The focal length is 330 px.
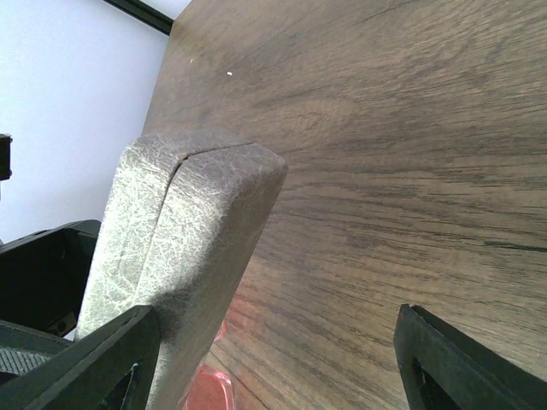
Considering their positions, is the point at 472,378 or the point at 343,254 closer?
the point at 472,378

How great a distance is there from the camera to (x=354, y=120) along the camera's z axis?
212mm

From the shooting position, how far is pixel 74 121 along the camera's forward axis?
2.251 ft

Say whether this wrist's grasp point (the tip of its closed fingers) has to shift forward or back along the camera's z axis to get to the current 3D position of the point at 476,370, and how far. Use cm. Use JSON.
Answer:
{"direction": "back", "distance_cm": 3.3}

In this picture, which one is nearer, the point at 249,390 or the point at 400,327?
the point at 400,327

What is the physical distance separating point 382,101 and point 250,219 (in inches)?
5.12

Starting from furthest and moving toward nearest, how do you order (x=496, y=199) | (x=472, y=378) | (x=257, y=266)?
(x=257, y=266) → (x=496, y=199) → (x=472, y=378)

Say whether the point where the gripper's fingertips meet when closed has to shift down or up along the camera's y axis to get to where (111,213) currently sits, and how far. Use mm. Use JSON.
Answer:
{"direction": "up", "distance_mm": 32}

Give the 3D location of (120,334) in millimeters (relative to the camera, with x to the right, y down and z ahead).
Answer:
(-35, 30, 76)

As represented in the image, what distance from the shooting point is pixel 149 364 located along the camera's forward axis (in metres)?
0.093

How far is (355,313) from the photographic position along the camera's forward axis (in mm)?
176

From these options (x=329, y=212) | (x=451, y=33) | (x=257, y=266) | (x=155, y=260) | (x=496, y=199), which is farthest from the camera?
(x=257, y=266)

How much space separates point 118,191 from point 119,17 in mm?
814

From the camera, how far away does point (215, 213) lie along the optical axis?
0.084 meters

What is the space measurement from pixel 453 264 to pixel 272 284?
12.7 cm

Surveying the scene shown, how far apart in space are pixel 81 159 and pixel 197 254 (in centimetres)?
72.5

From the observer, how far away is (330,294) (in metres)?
0.193

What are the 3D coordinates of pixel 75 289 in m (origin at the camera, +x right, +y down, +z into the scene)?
(-0.111, 0.048, 0.187)

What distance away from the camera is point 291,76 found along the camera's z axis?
0.932 feet

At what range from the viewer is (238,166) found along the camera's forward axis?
9.7cm

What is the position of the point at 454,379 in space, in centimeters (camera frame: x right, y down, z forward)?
(3.8, 3.7, 7.0)

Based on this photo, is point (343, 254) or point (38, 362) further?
point (343, 254)

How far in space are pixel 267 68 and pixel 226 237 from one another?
10.65 inches

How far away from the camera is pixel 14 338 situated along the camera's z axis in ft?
0.348

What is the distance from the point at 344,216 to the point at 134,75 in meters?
0.720

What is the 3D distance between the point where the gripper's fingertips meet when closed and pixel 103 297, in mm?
52

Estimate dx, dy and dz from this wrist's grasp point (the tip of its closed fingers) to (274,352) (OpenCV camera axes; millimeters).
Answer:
(0, 63, 123)
